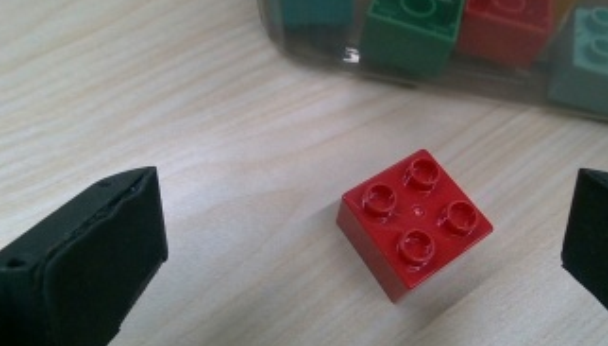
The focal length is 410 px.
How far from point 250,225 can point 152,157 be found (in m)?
0.043

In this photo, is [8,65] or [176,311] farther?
[8,65]

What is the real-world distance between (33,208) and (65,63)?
0.205 ft

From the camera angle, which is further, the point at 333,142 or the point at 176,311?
the point at 333,142

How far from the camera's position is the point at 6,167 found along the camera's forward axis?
0.142 meters

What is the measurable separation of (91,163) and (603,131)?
19.1cm

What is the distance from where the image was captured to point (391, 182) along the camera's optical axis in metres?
0.120

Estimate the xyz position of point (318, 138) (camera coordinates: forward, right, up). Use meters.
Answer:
(0.150, 0.005, 0.012)

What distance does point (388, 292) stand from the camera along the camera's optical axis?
0.122 meters

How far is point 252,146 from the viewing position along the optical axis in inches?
5.82

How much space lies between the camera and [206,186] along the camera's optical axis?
14.0 centimetres

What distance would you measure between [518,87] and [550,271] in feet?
0.229

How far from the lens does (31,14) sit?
178 millimetres

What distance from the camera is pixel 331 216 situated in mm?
135

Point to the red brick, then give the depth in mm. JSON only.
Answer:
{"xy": [416, 222], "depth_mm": 115}

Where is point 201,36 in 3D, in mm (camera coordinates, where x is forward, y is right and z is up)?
(173, -43, 57)

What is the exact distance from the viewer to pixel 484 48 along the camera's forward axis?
5.95 inches

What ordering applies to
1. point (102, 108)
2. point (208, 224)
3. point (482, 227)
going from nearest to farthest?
point (482, 227) < point (208, 224) < point (102, 108)
